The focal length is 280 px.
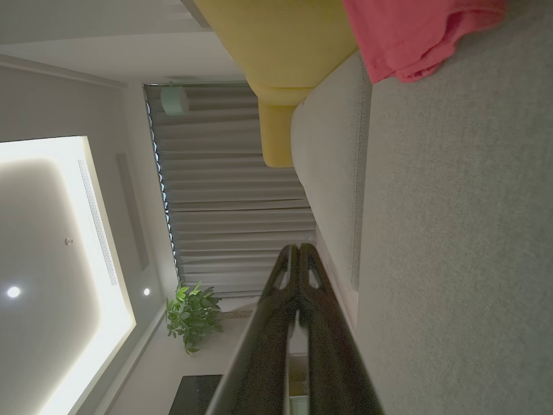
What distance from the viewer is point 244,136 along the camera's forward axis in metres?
3.683

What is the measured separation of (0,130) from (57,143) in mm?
440

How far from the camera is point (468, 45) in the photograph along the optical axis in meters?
0.160

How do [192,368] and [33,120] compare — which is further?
[192,368]

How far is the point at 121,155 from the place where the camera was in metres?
3.517

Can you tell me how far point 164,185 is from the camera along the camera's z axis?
12.597ft

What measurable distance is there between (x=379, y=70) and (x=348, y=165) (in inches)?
14.22

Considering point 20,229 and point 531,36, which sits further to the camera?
point 20,229

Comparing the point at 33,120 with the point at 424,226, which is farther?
the point at 33,120

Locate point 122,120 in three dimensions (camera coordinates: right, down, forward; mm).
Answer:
(-1825, -1031, 3562)

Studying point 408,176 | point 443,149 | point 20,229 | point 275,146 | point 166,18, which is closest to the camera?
point 443,149

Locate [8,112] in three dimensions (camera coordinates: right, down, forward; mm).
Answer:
(-1910, -675, 2122)

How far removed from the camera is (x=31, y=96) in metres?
2.329

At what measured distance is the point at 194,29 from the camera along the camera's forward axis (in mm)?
1654

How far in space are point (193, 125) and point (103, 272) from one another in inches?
76.97

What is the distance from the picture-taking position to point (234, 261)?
4.125 meters

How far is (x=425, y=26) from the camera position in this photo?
0.157 meters

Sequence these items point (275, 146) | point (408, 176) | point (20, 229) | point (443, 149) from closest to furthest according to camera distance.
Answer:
point (443, 149)
point (408, 176)
point (20, 229)
point (275, 146)

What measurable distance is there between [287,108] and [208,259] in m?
2.450

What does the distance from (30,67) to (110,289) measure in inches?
81.15

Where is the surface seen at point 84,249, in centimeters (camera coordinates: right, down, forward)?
(-178.1, 39.7, 270.4)

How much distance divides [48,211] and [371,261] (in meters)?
2.785

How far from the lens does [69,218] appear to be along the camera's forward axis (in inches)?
100.48
